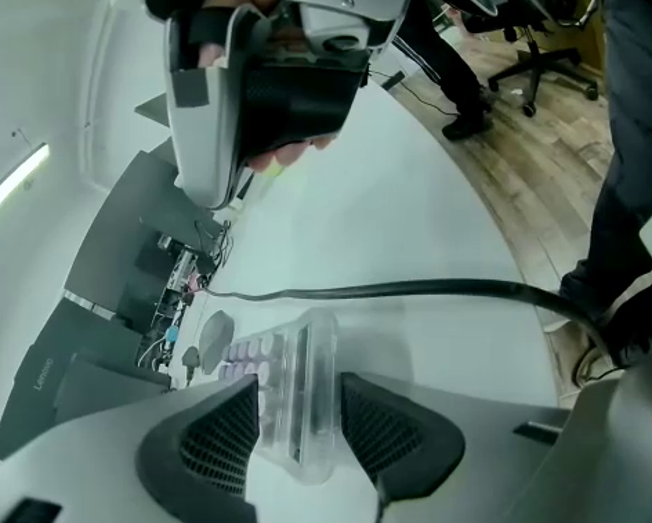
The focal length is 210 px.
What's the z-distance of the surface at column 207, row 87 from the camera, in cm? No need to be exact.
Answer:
7 cm.
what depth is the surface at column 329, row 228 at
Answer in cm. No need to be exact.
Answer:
20 cm.
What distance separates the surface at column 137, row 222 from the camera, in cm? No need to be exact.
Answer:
57 cm.
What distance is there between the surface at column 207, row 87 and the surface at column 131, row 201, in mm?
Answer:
847 mm.
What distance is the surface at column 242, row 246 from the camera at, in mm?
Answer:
400 mm.
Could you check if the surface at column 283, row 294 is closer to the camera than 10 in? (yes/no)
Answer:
Yes.
